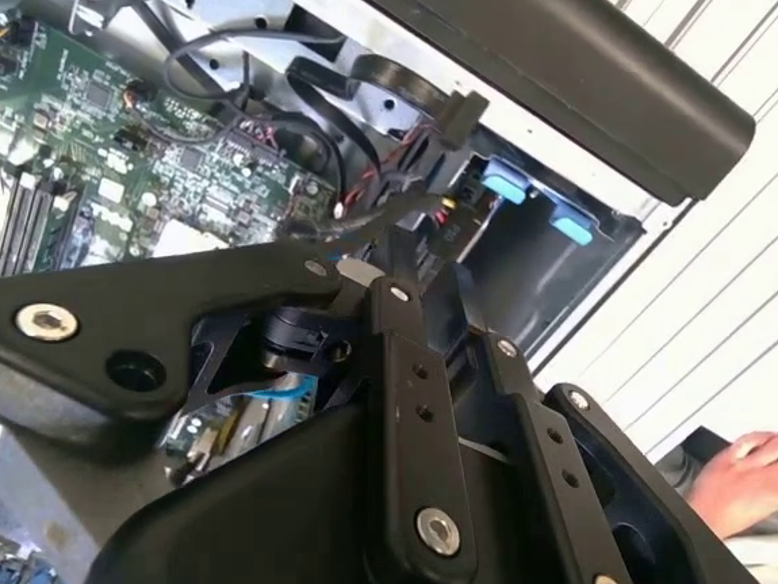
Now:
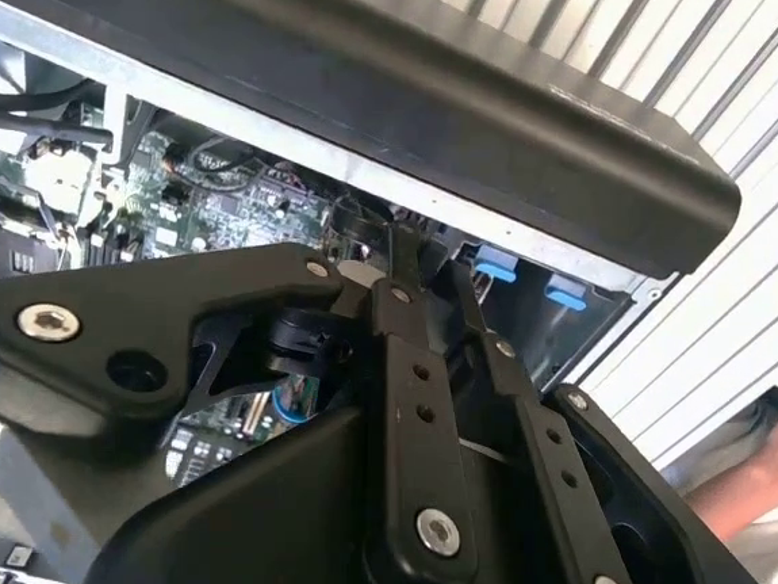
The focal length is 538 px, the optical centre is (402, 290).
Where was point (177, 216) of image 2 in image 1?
[128, 167]
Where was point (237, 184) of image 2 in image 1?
[202, 137]
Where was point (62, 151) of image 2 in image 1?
[4, 72]
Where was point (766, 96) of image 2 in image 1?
hidden
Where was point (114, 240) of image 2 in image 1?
[48, 185]
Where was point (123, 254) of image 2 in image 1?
[57, 200]
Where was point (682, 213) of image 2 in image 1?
[701, 131]
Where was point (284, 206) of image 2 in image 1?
[251, 167]
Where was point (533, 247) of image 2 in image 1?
[551, 153]
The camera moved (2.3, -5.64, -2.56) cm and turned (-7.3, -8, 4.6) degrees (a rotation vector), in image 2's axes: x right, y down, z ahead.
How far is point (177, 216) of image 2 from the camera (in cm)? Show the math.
Match in image 1: (128, 167)
Lens distortion: small
With the camera's turn undone = (128, 167) rotated by (7.3, 8, -4.6) degrees = (198, 121)
Shift in y = 121 − 216 = -95 px
Pixels from centre = 121 − 290 = -169 px
Depth = (focal length × move down − pixels from centre × move ahead) / shift = (538 × (-5.64) − (-169) × (-2.56)) / (-95) = (-3034.32 − 432.64) / (-95) = -3466.96 / (-95) = 36.5 cm
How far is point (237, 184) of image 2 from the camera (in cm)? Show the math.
Match in image 1: (202, 137)
Lens distortion: small
With the camera's turn undone = (202, 137) rotated by (7.3, 8, -4.6) degrees = (263, 82)
Shift in y = 82 − 184 = -102 px
Pixels from centre = 82 − 290 = -208 px
Depth = (focal length × move down − pixels from centre × move ahead) / shift = (538 × (-5.64) − (-208) × (-2.56)) / (-102) = (-3034.32 − 532.48) / (-102) = -3566.8 / (-102) = 35.0 cm
